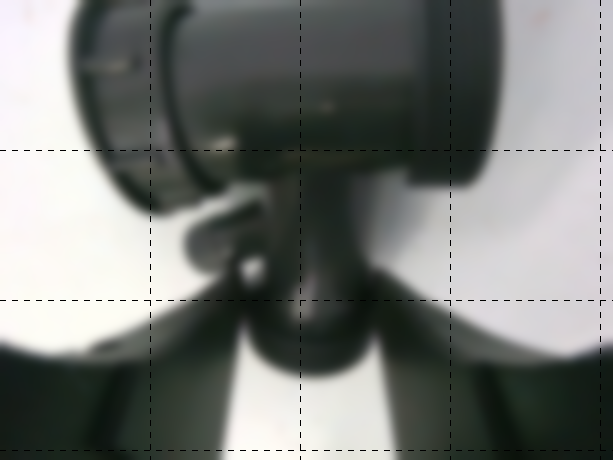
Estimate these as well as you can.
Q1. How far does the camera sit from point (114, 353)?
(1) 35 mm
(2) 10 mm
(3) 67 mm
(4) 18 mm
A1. 3

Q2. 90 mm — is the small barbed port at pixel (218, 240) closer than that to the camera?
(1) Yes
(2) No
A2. 2

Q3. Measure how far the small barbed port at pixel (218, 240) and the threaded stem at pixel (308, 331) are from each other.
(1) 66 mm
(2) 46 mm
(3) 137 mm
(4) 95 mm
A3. 2

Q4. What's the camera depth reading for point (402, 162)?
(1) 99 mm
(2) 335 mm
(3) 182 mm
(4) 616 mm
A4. 1

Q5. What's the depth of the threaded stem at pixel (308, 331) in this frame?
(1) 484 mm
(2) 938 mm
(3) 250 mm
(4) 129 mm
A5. 4

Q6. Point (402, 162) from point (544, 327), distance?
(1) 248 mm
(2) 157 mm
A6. 2

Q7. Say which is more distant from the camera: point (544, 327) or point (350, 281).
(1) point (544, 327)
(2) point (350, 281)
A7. 1

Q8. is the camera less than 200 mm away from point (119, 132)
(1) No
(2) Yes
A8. 2

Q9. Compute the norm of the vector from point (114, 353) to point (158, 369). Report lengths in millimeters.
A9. 10 mm

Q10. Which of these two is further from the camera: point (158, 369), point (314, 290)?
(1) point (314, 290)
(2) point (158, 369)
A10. 1

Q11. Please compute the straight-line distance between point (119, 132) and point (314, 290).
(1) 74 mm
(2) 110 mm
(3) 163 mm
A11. 1

